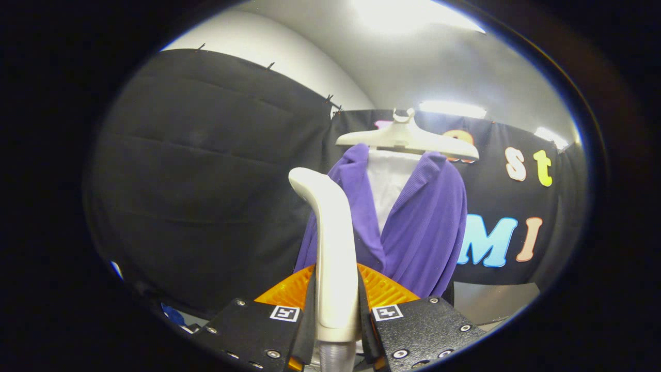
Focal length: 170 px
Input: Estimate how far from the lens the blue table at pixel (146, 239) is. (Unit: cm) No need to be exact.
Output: Not in the image.
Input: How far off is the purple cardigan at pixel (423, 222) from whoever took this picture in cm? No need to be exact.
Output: About 27 cm.
